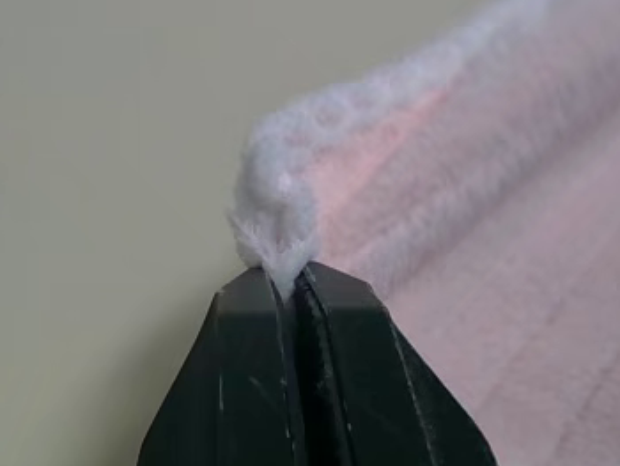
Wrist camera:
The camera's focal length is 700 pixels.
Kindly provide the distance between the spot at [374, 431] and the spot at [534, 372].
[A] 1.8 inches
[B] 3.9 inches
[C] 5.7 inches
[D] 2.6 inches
[D] 2.6 inches
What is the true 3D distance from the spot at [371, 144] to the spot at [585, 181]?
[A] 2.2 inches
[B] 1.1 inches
[A] 2.2 inches
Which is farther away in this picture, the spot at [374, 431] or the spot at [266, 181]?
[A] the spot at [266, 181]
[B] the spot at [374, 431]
[A] the spot at [266, 181]
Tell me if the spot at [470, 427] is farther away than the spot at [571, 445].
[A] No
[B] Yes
[A] No
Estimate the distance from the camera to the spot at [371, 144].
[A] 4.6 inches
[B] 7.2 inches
[A] 4.6 inches
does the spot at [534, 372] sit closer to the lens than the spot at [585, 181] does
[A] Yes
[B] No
[A] Yes
